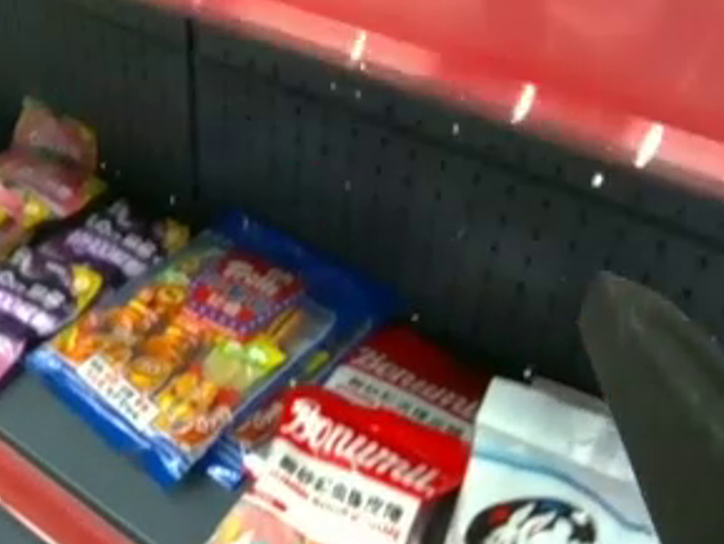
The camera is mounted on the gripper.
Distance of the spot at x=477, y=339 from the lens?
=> ~673 mm.
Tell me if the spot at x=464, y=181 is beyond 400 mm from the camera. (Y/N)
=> Y.
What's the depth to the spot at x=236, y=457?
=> ~559 mm.
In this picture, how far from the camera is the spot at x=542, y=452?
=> ~539 mm.
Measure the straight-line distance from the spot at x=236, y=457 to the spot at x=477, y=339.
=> ~220 mm.
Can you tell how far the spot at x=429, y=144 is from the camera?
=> ~610 mm.
